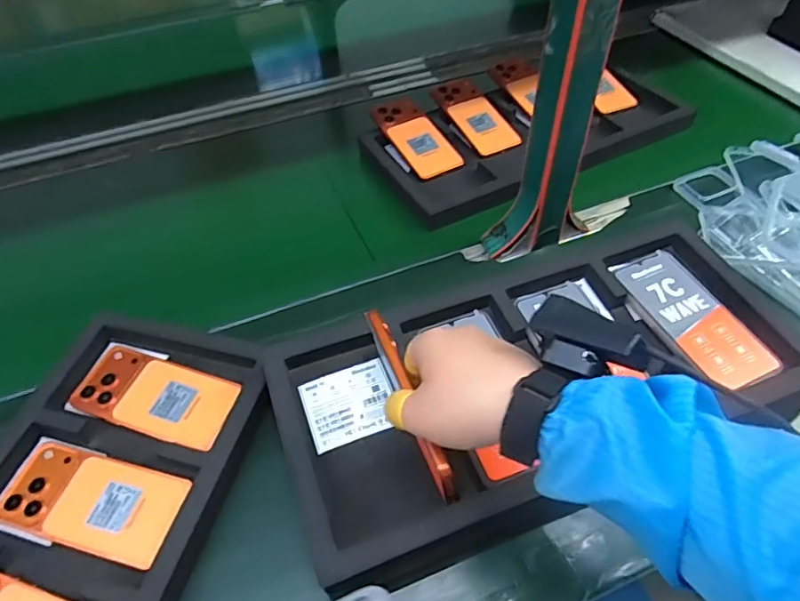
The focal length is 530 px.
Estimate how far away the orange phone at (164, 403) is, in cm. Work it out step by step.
Edges: (86, 374), (225, 421)
Real span across the line of sight ≈ 14.6 cm
Apparent span = √((225 - 86)² + (421 - 374)²) = 147 px
Depth = focal length × real span / apparent span = 530 × 14.6 / 147 = 52.6 cm
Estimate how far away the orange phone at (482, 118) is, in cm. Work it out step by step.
Edges: (448, 82), (503, 151)
Real span across the line of sight ≈ 13.8 cm
Apparent span = √((503 - 448)² + (151 - 82)²) = 88 px
Depth = focal length × real span / apparent span = 530 × 13.8 / 88 = 83.1 cm
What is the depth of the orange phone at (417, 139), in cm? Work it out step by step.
Edges: (384, 104), (444, 173)
Real span across the line of sight ≈ 13.8 cm
Apparent span = √((444 - 384)² + (173 - 104)²) = 91 px
Depth = focal length × real span / apparent span = 530 × 13.8 / 91 = 80.4 cm
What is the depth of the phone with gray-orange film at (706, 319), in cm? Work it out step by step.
Edges: (630, 262), (755, 382)
Real span across the line of sight ≈ 17.4 cm
Apparent span = √((755 - 630)² + (382 - 262)²) = 173 px
Depth = focal length × real span / apparent span = 530 × 17.4 / 173 = 53.3 cm
